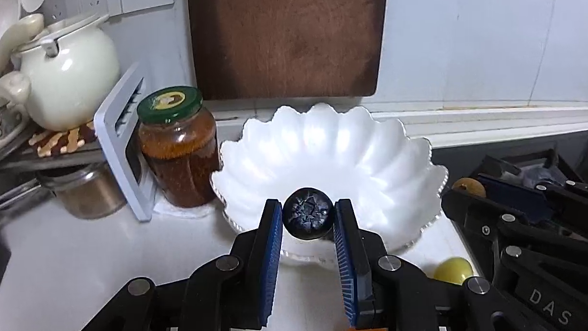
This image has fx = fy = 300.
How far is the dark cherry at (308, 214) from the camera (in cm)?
12.7
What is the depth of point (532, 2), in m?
0.41
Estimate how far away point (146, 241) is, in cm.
32.2
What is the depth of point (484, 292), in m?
0.06
